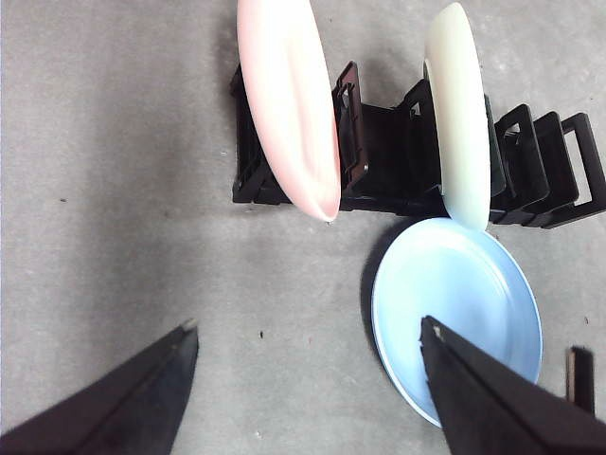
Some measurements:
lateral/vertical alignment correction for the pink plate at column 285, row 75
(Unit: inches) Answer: left by 0.7, then up by 2.6
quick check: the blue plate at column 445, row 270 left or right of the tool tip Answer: right
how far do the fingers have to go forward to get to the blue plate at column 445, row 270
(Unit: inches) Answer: 11.4
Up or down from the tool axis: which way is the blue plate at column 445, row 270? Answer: down
